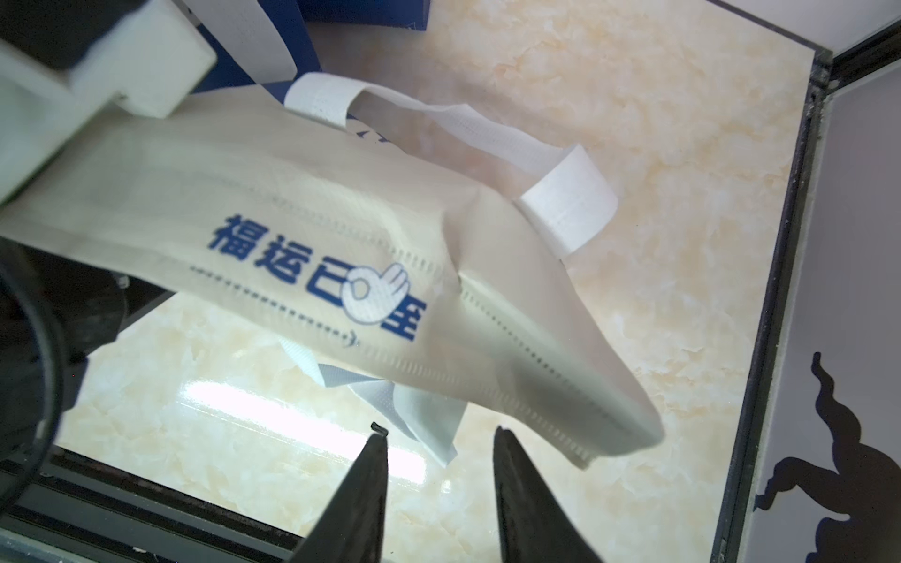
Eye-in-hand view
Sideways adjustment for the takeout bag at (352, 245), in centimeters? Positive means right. -2.3
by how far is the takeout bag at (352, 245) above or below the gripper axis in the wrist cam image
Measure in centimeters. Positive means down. -5.7
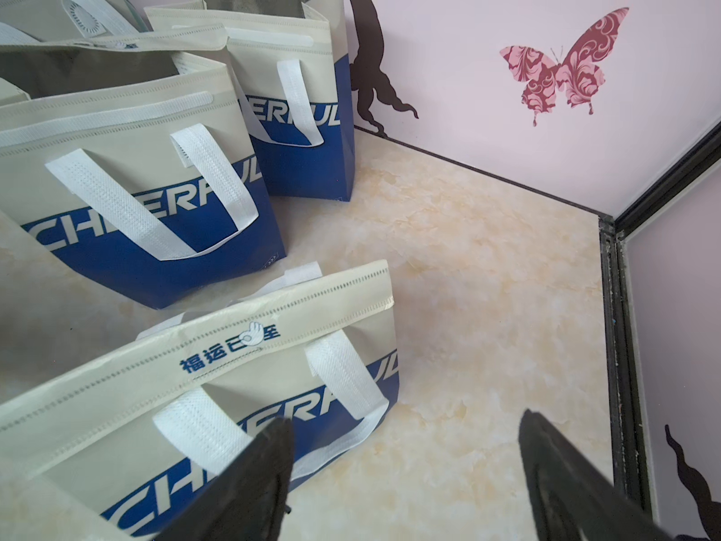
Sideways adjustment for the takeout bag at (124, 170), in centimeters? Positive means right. -24.5
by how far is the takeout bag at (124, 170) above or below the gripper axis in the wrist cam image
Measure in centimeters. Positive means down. -3.6
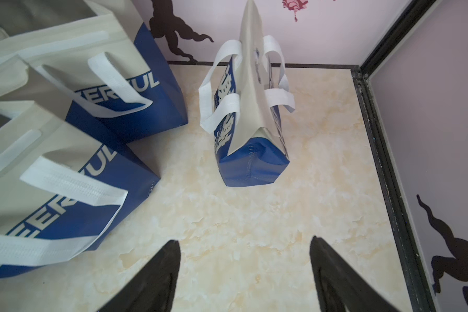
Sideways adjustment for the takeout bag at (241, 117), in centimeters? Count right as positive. -0.6
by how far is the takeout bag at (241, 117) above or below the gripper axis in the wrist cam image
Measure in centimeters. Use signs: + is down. -2.3
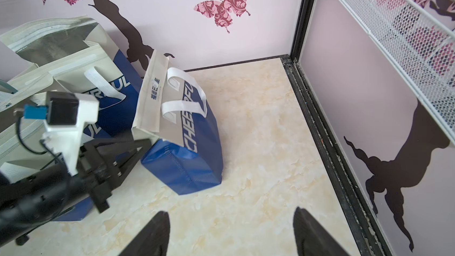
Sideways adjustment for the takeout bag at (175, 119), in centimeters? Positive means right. -9.9
